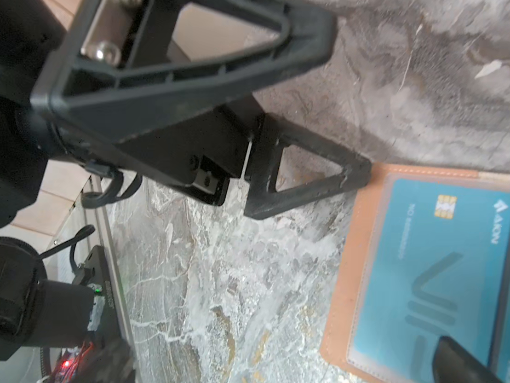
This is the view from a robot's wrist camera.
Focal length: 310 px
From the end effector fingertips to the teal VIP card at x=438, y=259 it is 9 centimetres.
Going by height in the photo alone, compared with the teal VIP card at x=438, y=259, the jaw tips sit lower.
